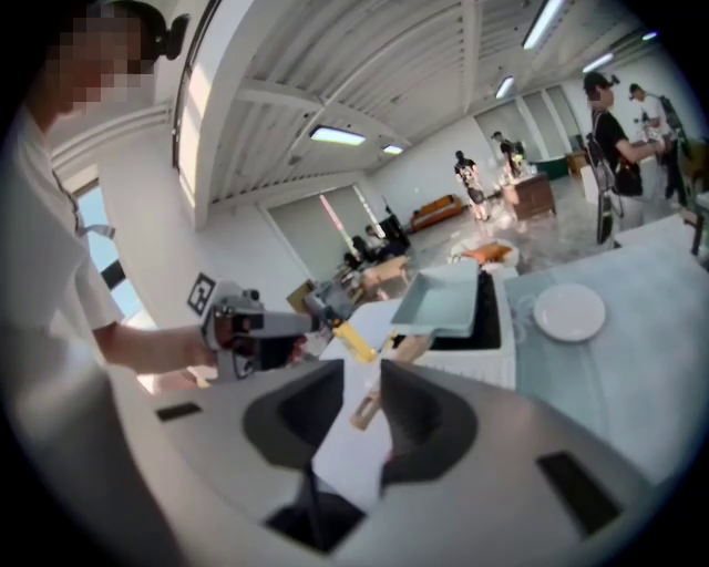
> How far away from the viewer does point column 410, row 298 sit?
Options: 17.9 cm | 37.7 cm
37.7 cm
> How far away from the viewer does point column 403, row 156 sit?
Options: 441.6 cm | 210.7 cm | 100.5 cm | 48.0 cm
441.6 cm
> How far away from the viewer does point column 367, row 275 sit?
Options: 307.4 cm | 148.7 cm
307.4 cm
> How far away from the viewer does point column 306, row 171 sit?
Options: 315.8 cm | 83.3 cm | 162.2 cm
315.8 cm
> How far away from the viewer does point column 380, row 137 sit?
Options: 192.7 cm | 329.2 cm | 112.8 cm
329.2 cm
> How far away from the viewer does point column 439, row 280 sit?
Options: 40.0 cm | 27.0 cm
40.0 cm
